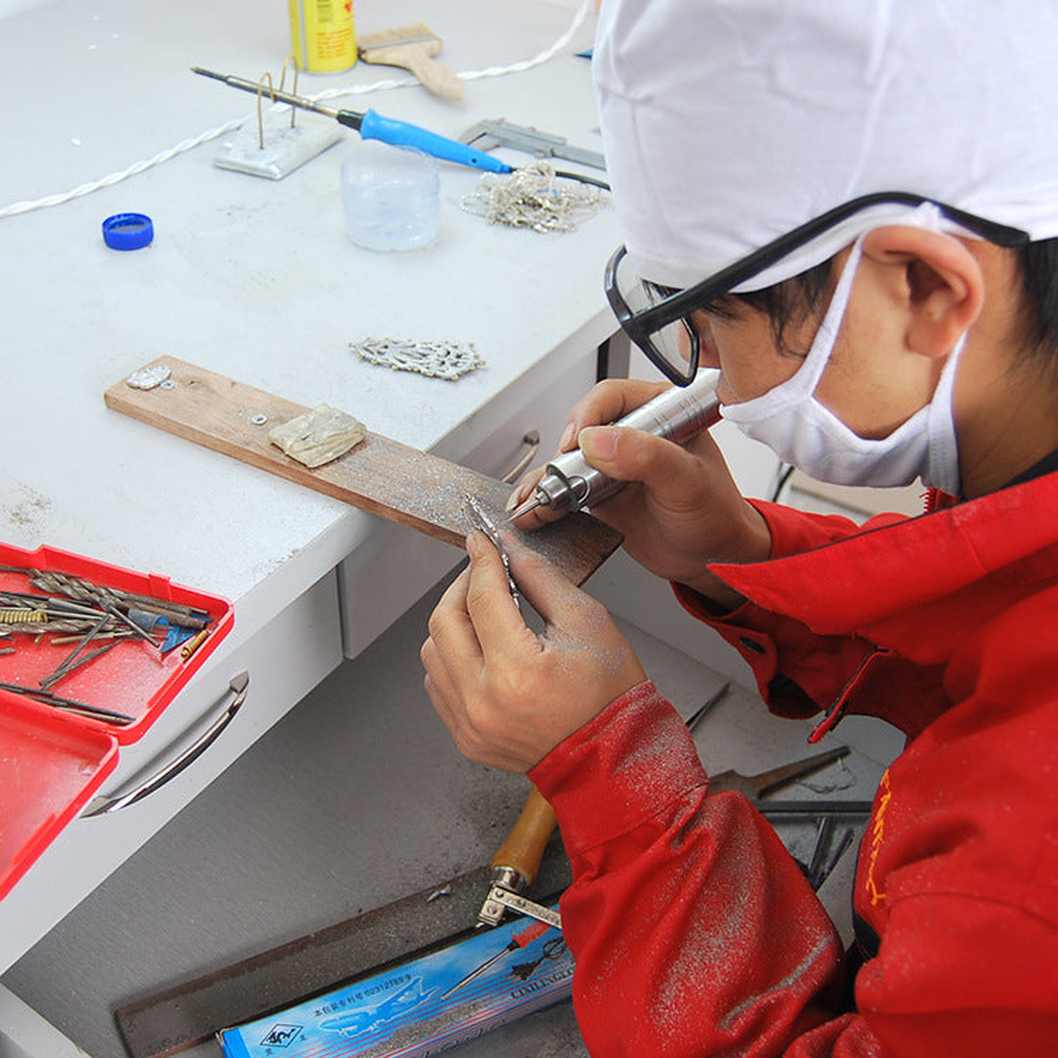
How far off is the metal burr tool near (649,418) from the white face mask near (834,439)? (in metres) Return JSON. Answer: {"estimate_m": 0.122}
How far off is the soldering iron near (373,126) from the black-framed eyeglasses near (673,309)? (in metres) Return JSON. Answer: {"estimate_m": 0.386}
How far off is the spot at pixel (264,123) from the spot at pixel (471,261)? (in metres) Return JSON. Answer: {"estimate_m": 0.192}
How far off is the spot at pixel (859,137) from the spot at pixel (78,600)? (in metres) Return JSON. Answer: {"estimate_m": 0.355}
Quick sanity check: the white face mask more than 2 meters out from the camera? Return JSON. Answer: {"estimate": false}
Looking at this photo, what's the depth of the black-framed eyeglasses? (in metres) Return JSON. Answer: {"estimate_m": 0.631}
Looking at this photo, what's the depth of the metal burr tool near (649,418)? (in metres) Return JSON. Answer: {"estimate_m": 0.762}
Which of these is closer to the viewer: the spot at pixel (859,137) or the soldering iron near (373,126)? Return JSON. Answer: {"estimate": "spot at pixel (859,137)"}
